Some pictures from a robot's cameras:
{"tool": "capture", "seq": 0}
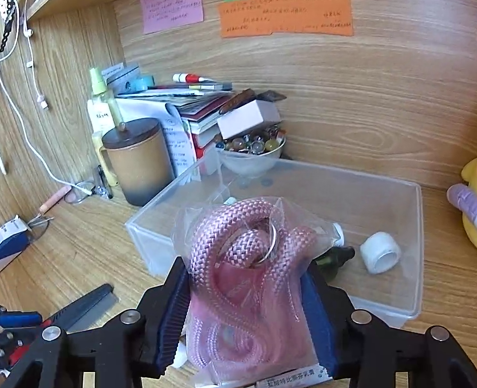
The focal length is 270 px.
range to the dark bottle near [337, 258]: 24.7 centimeters
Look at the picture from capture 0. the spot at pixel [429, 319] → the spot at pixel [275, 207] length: 21.5 centimeters
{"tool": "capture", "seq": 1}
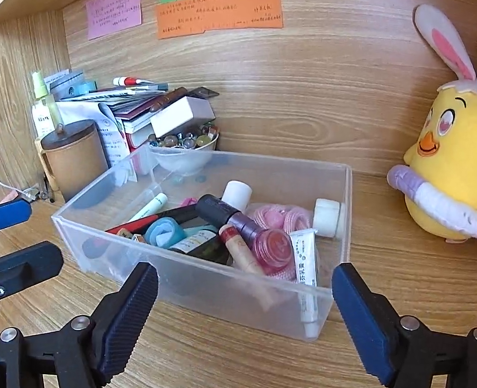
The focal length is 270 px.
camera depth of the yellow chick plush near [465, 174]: 18.4 centimeters
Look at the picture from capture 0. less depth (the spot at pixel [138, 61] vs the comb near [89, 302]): the comb near [89, 302]
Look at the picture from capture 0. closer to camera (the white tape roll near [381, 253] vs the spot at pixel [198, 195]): the white tape roll near [381, 253]
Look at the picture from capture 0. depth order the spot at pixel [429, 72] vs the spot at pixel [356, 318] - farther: the spot at pixel [429, 72]
